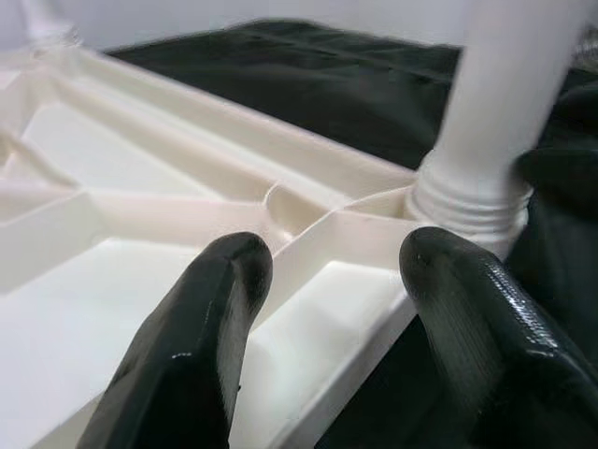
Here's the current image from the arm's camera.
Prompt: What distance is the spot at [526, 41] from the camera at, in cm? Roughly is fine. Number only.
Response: 13

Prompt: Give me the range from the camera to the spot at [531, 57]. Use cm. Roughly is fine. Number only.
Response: 13

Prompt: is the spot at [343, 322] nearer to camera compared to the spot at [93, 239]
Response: yes

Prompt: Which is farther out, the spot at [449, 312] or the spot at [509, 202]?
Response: spot at [509, 202]

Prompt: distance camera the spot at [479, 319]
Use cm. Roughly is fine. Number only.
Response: 6

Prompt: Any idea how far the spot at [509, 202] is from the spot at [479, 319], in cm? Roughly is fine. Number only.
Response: 12

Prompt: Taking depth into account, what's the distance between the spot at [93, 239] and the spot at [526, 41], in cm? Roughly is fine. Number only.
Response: 20

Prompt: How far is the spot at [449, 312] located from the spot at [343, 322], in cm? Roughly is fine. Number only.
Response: 8

